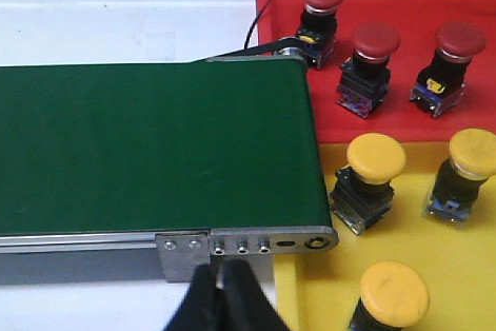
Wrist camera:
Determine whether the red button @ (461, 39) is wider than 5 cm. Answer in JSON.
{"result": false}
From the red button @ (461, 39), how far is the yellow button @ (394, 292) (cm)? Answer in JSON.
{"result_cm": 22.3}
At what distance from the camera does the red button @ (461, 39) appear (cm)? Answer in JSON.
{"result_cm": 40.4}
